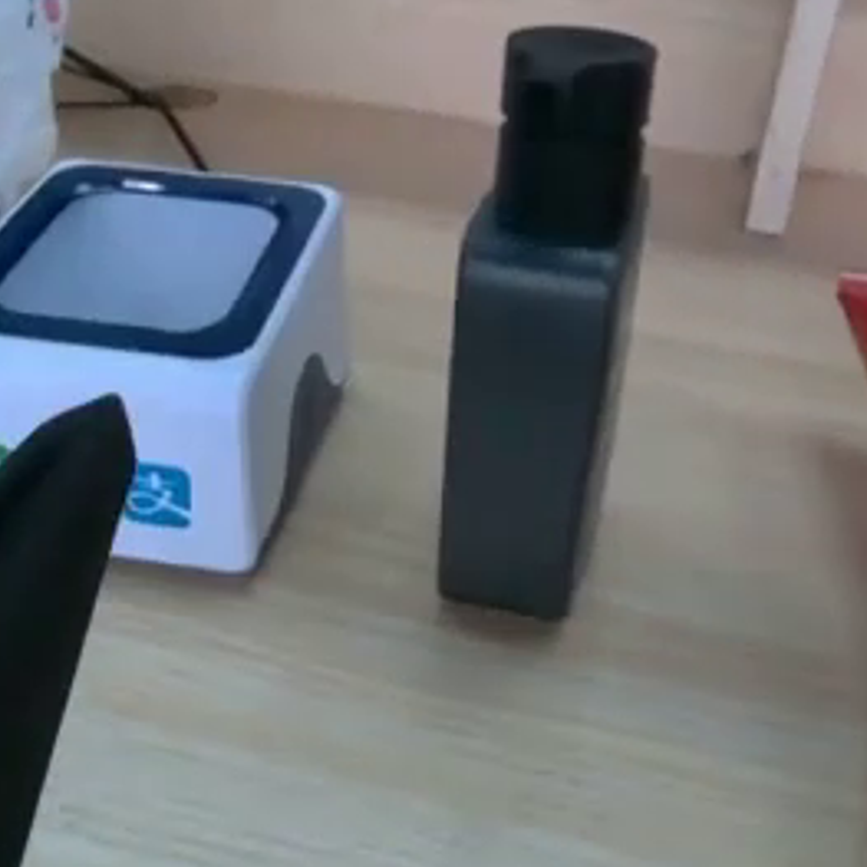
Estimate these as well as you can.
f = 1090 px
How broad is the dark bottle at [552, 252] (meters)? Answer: 0.035 m
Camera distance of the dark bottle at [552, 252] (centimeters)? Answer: 21.5 cm
